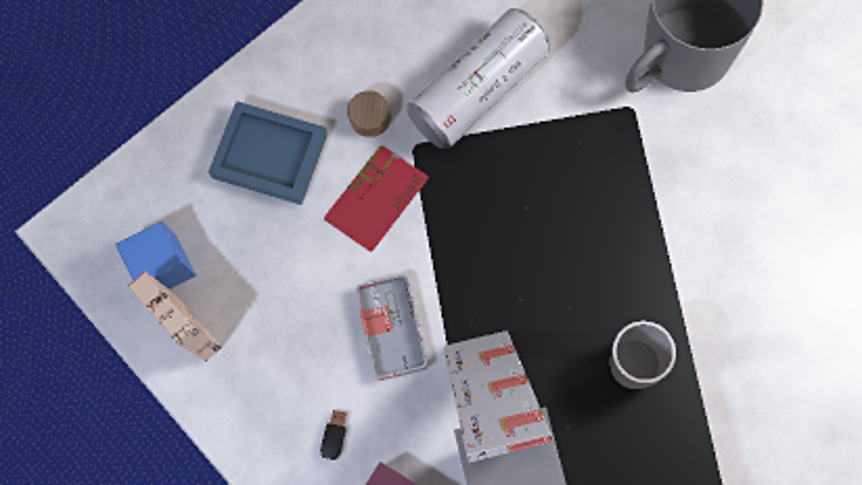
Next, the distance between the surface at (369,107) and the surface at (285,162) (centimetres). 8.9 centimetres
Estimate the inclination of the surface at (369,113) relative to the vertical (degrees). 89 degrees
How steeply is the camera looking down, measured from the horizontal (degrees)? 73 degrees
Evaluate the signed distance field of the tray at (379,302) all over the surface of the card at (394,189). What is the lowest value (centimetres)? 3.0 centimetres
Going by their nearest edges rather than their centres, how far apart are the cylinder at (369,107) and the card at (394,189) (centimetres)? 1.0 centimetres
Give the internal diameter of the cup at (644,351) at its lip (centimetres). 4.5 centimetres
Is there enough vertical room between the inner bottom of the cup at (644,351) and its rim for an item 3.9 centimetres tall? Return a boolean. true
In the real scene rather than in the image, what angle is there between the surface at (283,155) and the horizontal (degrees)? 0 degrees
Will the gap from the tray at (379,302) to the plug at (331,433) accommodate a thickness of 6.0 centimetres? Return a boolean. false
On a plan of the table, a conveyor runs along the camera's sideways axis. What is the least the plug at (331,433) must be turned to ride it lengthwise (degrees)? 77 degrees
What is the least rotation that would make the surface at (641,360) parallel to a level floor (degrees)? 0 degrees
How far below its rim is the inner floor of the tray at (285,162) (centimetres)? 0.8 centimetres
